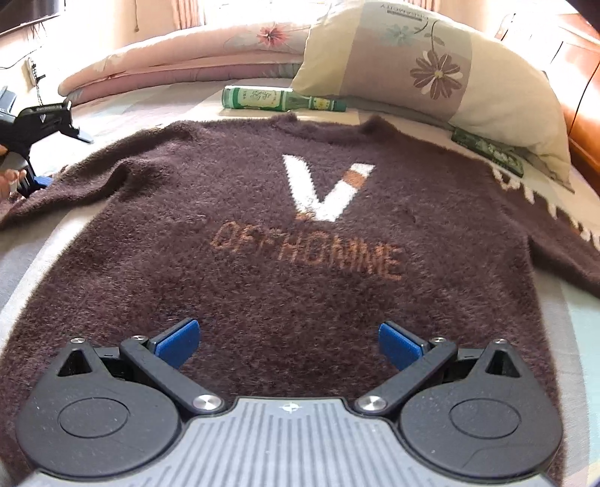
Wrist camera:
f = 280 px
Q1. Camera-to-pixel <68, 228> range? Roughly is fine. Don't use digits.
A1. Two hundred forty-three millimetres.

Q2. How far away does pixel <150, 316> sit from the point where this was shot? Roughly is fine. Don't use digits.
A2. One hundred sixty-seven millimetres.

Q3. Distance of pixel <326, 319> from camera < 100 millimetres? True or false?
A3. False.

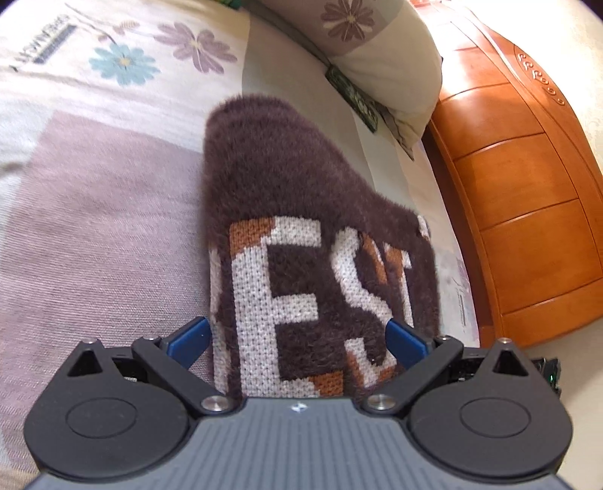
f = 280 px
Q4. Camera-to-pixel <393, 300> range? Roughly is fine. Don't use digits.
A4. One hundred ninety-six millimetres.

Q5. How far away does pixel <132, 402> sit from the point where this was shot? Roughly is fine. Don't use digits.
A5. Fifty-four millimetres.

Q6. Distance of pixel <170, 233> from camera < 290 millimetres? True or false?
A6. True.

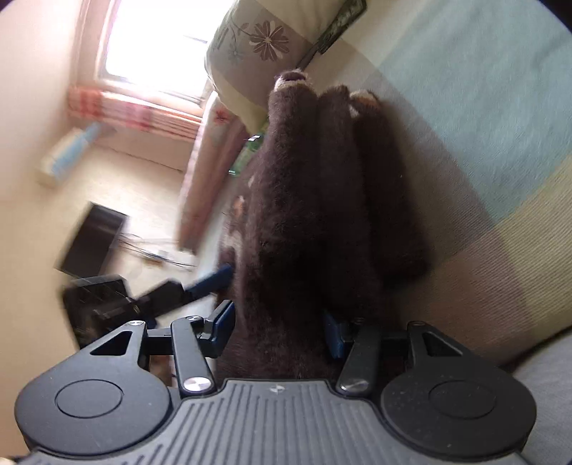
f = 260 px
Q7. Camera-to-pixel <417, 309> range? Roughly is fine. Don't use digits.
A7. One hundred twenty-six millimetres.

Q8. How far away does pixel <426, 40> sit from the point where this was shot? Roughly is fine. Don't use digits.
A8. One hundred fifty-six millimetres.

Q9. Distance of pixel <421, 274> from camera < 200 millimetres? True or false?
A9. True.

